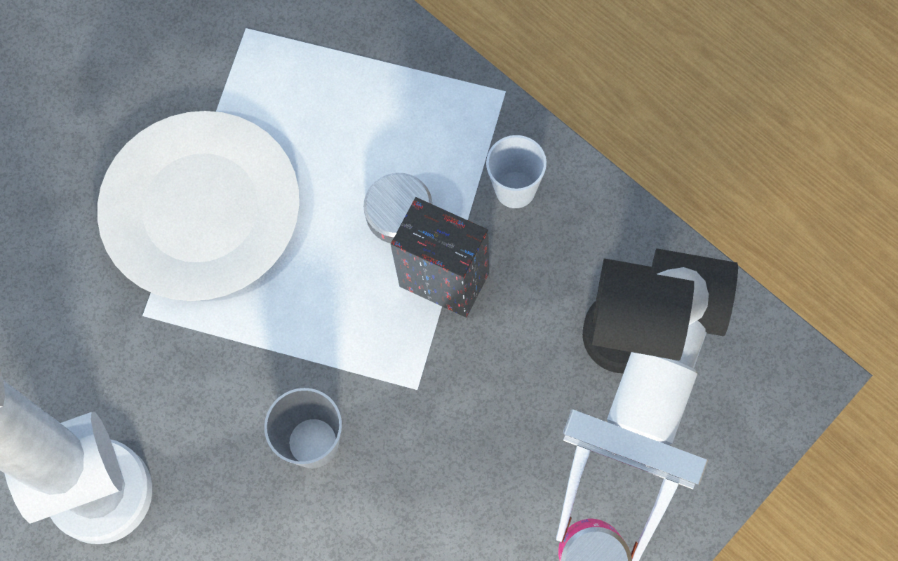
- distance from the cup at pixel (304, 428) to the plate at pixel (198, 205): 0.32 meters
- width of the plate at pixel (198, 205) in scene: 0.25 meters
